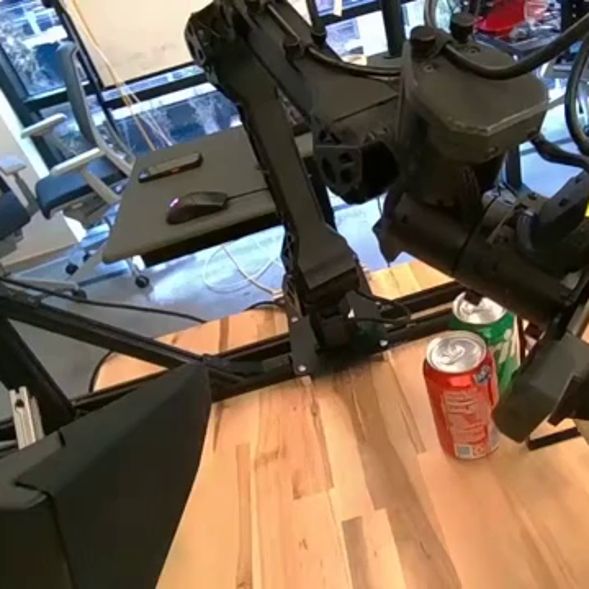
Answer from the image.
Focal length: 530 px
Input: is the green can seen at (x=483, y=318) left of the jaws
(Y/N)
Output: N.
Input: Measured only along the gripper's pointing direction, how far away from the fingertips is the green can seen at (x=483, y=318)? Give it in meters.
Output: 0.367 m.
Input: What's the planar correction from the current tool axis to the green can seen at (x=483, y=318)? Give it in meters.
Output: Right: 0.100 m, down: 0.142 m.
